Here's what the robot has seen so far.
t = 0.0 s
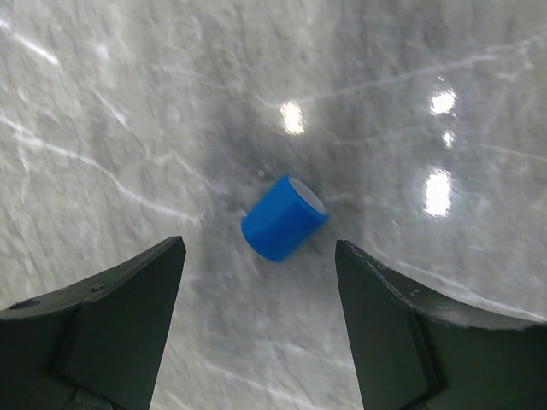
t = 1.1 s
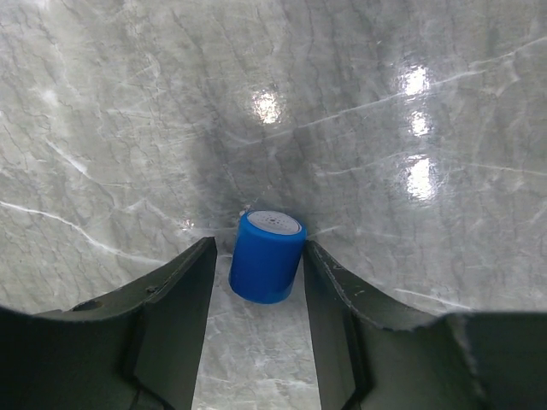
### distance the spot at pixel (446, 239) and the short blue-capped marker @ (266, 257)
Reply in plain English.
Roughly 81 millimeters in a straight line.

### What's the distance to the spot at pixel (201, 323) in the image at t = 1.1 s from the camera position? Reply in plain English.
Close to 123 millimeters.

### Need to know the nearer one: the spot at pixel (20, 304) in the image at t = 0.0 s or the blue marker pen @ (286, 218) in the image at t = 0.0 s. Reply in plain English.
I'd say the spot at pixel (20, 304) in the image at t = 0.0 s.

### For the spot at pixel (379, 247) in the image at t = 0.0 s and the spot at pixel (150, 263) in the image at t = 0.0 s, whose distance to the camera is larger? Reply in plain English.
I think the spot at pixel (379, 247) in the image at t = 0.0 s.

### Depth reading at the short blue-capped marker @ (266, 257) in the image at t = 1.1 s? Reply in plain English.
I'd estimate 126 millimeters.

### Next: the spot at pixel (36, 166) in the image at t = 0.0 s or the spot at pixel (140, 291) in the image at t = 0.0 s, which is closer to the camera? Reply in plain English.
The spot at pixel (140, 291) in the image at t = 0.0 s is closer.

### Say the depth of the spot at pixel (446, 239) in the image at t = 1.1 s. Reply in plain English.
The spot at pixel (446, 239) in the image at t = 1.1 s sits about 146 millimeters away.

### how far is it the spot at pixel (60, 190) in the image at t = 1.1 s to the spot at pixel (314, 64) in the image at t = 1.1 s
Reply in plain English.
approx 128 millimeters

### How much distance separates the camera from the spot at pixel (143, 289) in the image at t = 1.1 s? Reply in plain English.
Its depth is about 88 millimeters.

